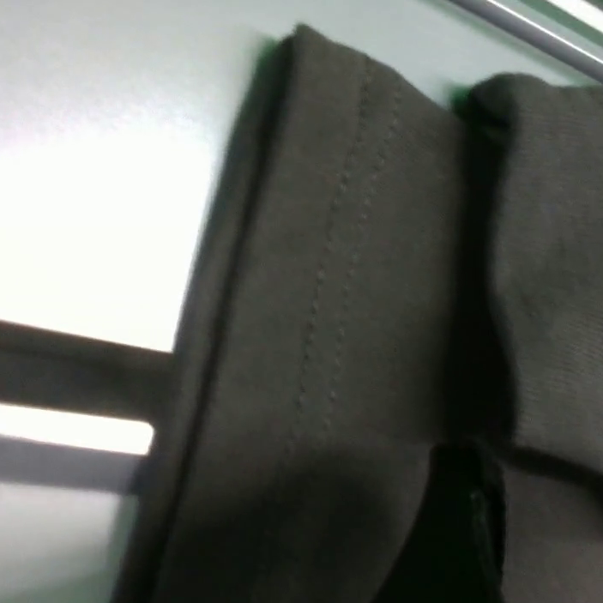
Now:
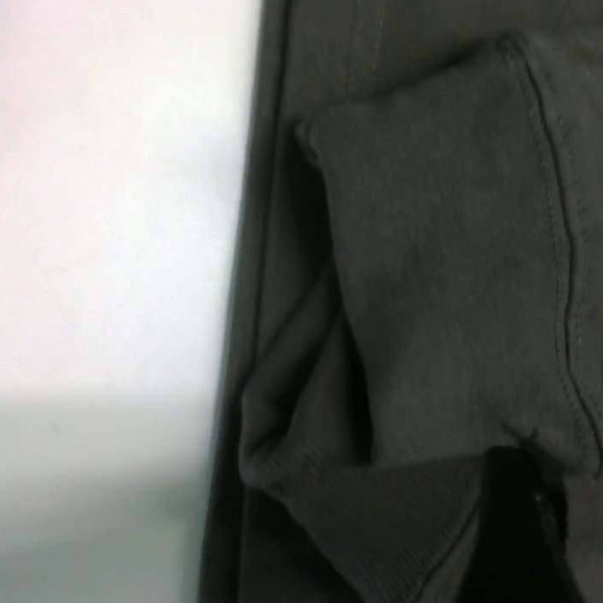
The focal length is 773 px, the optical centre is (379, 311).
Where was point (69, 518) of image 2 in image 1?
out of view
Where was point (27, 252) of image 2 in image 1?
out of view
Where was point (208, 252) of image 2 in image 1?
out of view
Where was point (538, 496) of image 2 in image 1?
on the gripper
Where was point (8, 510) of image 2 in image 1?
out of view
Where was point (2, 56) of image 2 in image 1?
out of view
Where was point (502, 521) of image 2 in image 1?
on the gripper
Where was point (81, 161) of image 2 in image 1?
out of view
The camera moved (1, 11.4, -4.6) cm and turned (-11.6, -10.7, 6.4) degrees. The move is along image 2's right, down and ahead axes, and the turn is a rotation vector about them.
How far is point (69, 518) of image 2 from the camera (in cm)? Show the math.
Same point in image 1: out of view, so can't triangulate
Estimated depth: about 15.7 cm
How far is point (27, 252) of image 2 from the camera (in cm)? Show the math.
Same point in image 1: out of view, so can't triangulate
Estimated depth: about 15.4 cm
